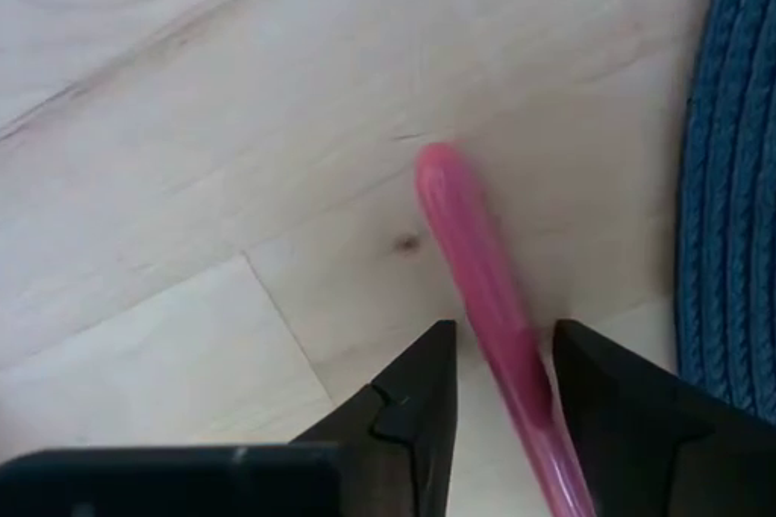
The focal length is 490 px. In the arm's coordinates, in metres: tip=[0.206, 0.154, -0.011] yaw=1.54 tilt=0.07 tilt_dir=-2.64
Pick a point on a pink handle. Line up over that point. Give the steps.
Pink handle: pixel (484, 282)
Spot straight below the gripper: (502, 336)
Offset right in the picture ~ -0.004 m
Offset up in the picture ~ 0.014 m
Picture right, in the arm's axes = (cos(yaw), sin(yaw)) = (cos(1.54), sin(1.54)) = (0.031, 1.000)
Picture up, in the arm's axes = (-sin(yaw), cos(yaw)) = (-1.000, 0.031)
Move = offset right * picture right + offset up * picture up = -0.004 * (0.031, 1.000) + 0.014 * (-1.000, 0.031) = (-0.014, -0.004) m
Goal = tip + move = (0.206, 0.154) + (-0.014, -0.004) = (0.192, 0.150) m
Distance to move = sqrt((-0.014)**2 + (-0.004)**2) = 0.015 m
Lined up before the move (within 0.02 m)? 0.015 < 0.02, so yes
